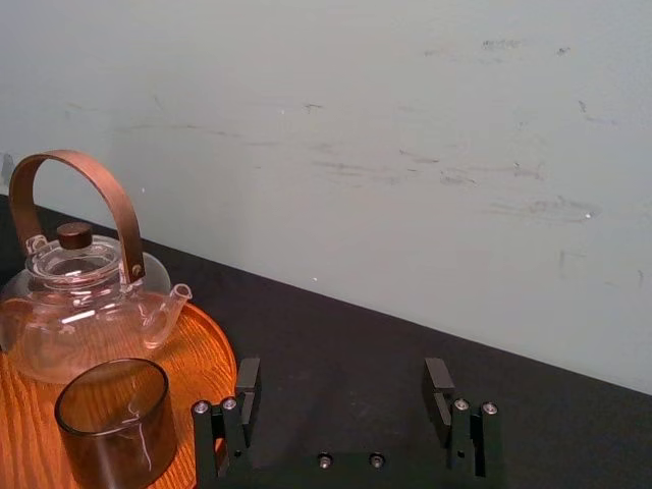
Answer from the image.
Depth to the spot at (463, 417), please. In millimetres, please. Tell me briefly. Measured from the camera, the spot at (463, 417) is 148 millimetres away.
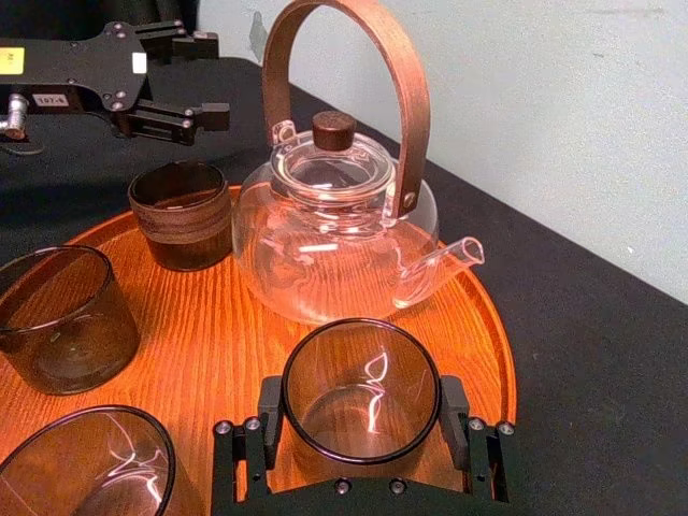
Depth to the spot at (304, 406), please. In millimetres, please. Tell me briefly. Measured from the camera, the spot at (304, 406) is 199 millimetres away.
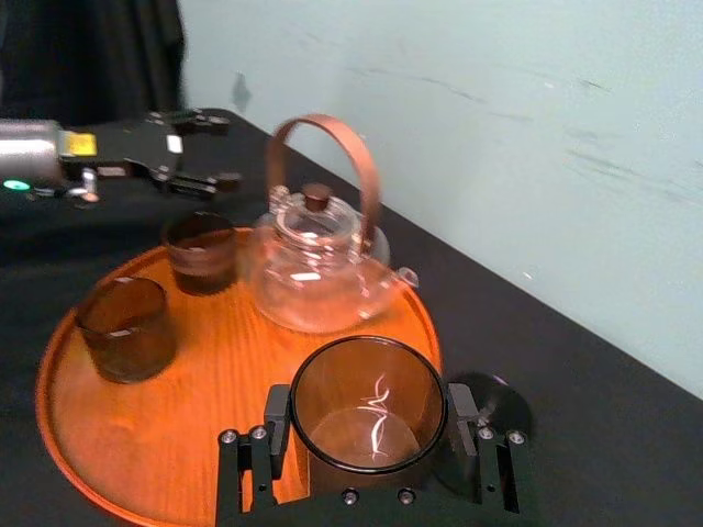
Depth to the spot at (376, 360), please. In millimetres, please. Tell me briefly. Measured from the camera, the spot at (376, 360) is 202 millimetres away.
